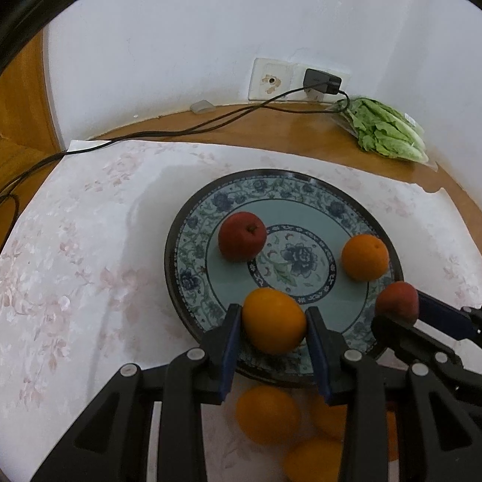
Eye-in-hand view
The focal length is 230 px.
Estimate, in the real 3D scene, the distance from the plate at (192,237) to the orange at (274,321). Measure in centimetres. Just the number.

8.3

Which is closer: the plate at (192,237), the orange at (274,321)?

orange

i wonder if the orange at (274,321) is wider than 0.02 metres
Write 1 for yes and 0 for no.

1

